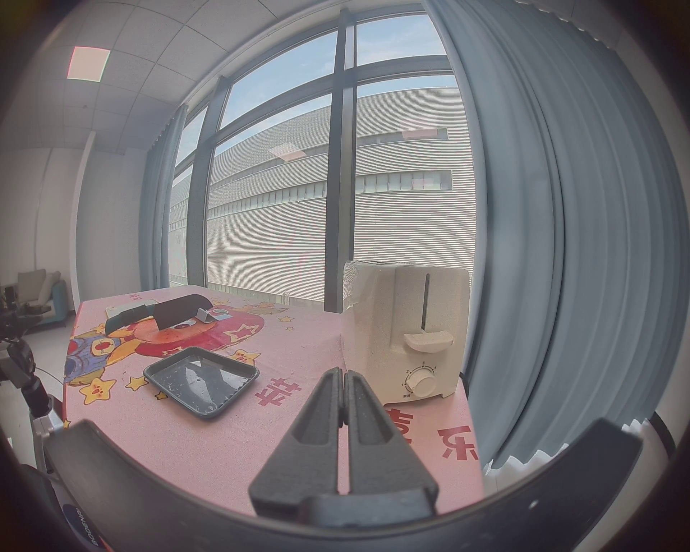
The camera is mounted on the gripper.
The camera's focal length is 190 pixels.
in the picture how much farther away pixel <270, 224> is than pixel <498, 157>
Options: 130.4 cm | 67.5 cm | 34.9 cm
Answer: 67.5 cm
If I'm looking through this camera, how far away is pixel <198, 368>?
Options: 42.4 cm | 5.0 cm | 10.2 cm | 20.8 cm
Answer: 20.8 cm
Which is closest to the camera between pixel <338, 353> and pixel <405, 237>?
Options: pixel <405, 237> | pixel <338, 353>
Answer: pixel <338, 353>
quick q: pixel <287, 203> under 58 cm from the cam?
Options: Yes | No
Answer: No
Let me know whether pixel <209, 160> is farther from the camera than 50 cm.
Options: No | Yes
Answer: Yes
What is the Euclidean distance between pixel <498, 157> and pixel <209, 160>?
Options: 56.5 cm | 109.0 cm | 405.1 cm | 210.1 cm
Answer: 210.1 cm
